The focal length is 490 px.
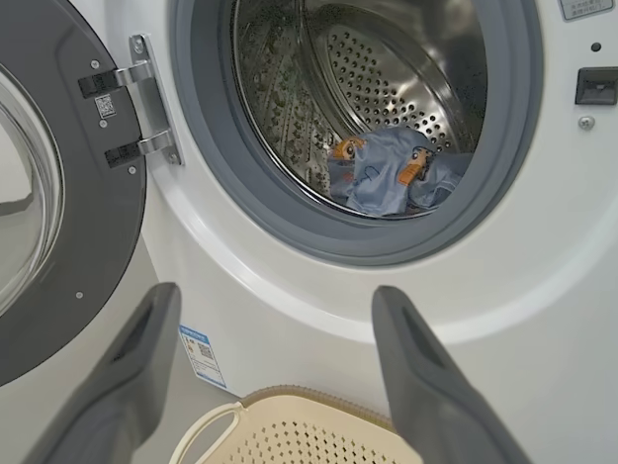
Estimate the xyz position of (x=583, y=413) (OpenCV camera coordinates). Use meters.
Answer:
(0.203, 0.134, 0.383)

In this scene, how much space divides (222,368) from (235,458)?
0.505ft

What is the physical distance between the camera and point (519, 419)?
41.9 cm

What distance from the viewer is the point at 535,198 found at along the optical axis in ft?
1.12

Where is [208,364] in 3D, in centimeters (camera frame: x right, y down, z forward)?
(-14.2, 18.7, 67.9)

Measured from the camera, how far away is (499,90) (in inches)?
12.35

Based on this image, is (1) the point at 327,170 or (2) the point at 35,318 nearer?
(2) the point at 35,318

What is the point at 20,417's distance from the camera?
28.76 inches

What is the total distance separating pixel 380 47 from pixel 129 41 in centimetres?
35.9

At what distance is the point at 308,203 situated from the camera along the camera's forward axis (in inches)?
20.40

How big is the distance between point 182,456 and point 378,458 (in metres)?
0.20

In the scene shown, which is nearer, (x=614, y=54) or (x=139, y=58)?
(x=614, y=54)

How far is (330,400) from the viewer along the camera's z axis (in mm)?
521

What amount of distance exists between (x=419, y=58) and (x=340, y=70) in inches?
4.49

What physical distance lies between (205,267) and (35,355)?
0.20 meters

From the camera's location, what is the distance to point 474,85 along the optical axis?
65.6cm

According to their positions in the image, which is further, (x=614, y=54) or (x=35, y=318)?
(x=35, y=318)

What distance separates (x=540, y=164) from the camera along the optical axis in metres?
0.33

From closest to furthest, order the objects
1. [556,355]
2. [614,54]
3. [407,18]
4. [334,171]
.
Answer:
[614,54] → [556,355] → [334,171] → [407,18]

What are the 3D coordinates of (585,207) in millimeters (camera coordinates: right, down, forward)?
(175, -16, 326)

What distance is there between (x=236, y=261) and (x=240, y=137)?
13.9cm

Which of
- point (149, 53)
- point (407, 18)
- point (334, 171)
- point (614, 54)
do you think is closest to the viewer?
point (614, 54)

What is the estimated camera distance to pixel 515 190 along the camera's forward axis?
34.6 cm
